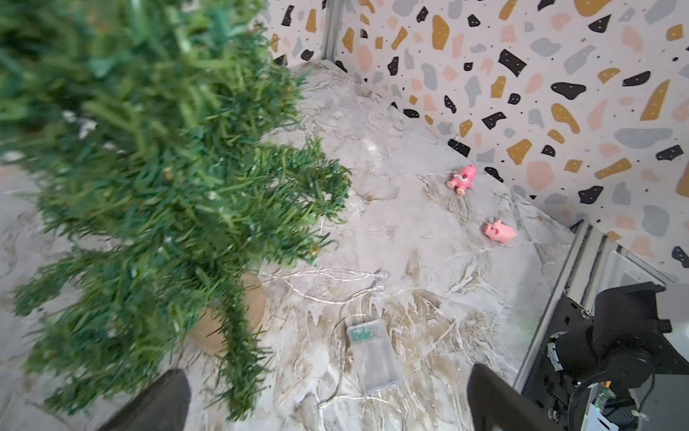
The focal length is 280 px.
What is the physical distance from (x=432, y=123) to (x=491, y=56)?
0.18m

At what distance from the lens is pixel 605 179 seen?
0.58 metres

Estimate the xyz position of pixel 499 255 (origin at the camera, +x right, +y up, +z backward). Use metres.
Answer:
(0.277, -0.068, -0.523)

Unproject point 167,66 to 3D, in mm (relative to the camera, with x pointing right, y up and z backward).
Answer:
(-50, 39, -76)

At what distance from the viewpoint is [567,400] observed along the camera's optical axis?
0.40 metres

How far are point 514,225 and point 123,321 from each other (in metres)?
0.62

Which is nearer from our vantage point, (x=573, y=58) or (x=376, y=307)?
(x=376, y=307)

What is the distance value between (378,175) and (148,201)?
47.7 cm

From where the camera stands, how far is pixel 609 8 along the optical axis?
1.537 feet

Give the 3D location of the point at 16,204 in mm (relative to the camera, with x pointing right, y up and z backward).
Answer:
(-473, 15, -377)

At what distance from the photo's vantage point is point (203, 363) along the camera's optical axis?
32.5cm

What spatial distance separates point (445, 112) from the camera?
697 millimetres

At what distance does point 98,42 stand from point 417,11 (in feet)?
2.30

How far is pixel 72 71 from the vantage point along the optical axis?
0.247ft

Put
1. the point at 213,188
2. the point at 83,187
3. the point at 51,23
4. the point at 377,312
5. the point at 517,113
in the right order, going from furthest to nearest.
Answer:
the point at 517,113, the point at 377,312, the point at 213,188, the point at 83,187, the point at 51,23

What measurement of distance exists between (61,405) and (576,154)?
2.562 ft

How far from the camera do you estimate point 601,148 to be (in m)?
0.56

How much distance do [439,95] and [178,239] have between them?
67.6 cm

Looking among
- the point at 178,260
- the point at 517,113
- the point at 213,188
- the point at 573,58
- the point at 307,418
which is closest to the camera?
the point at 213,188

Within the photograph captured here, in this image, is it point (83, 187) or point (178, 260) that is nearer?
point (83, 187)

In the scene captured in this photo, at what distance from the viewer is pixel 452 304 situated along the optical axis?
17.53 inches

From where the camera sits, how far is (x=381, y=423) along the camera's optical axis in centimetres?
33.6

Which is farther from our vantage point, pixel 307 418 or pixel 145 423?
pixel 307 418
